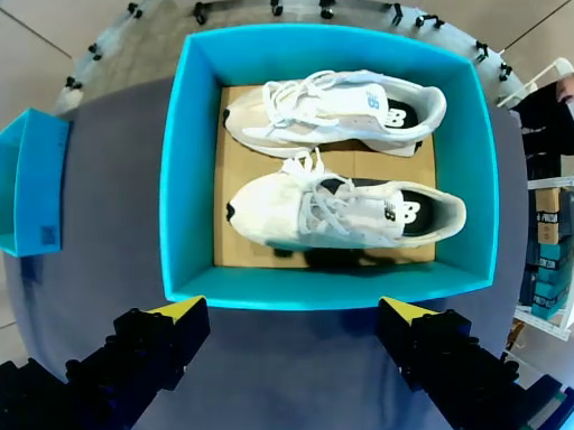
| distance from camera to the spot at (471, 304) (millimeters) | 336 |
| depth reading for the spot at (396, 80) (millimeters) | 242 |
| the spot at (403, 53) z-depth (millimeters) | 221 |
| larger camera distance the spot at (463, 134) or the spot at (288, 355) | spot at (288, 355) |
